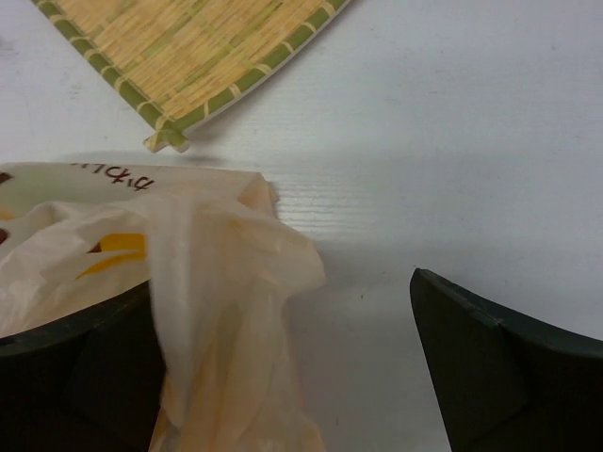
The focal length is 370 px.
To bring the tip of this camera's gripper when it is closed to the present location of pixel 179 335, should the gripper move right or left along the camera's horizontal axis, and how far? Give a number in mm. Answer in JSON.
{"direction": "left", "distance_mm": 37}

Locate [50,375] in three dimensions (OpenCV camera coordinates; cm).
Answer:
(-4.7, 2.9, 7.0)

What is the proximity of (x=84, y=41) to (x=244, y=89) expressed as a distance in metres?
0.104

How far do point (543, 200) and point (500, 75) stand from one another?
7.1 centimetres

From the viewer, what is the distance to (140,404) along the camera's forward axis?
10.8cm

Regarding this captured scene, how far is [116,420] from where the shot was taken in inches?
3.71

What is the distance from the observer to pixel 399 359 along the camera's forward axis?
0.195 meters

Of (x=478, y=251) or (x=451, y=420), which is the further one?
(x=478, y=251)

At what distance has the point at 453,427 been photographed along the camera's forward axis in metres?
0.109

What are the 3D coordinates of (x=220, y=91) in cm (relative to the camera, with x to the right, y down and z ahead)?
(-4.1, -7.1, 19.9)

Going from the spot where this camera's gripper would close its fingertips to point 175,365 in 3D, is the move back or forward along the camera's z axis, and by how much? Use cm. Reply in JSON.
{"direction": "back", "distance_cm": 3.4}

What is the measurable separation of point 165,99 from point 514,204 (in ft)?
0.644

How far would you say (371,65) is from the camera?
0.207 m

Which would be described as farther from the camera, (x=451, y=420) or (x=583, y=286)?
(x=583, y=286)

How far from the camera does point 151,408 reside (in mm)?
116

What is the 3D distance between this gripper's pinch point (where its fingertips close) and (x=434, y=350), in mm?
57

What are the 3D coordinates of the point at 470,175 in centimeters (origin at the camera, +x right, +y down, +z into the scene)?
(9.3, -2.6, 19.8)

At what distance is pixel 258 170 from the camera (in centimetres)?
20.7

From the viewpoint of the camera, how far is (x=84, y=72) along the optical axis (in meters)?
0.223

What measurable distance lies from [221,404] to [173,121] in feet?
0.447

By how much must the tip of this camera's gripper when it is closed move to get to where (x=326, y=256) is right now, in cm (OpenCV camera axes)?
(1.5, -0.3, 5.2)

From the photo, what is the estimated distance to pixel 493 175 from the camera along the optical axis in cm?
19.8

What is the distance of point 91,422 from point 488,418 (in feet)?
0.305

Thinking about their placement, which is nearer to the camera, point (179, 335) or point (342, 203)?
point (179, 335)

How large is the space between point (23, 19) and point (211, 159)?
15.5cm
